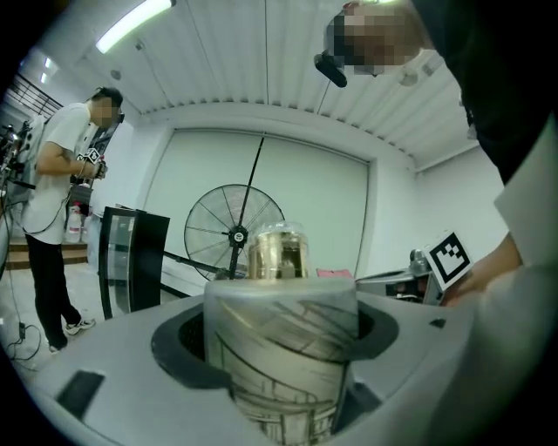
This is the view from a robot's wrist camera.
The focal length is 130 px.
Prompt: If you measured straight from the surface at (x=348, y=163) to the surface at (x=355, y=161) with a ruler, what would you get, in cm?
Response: 15.7 centimetres

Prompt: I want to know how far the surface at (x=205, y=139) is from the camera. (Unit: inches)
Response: 75.9 inches

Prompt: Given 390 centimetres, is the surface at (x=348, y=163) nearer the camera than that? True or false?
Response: true

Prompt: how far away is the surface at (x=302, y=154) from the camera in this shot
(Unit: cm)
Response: 192.4 centimetres

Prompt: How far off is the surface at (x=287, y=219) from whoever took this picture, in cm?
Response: 182.0 centimetres

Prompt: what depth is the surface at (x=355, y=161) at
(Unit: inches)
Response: 76.1 inches

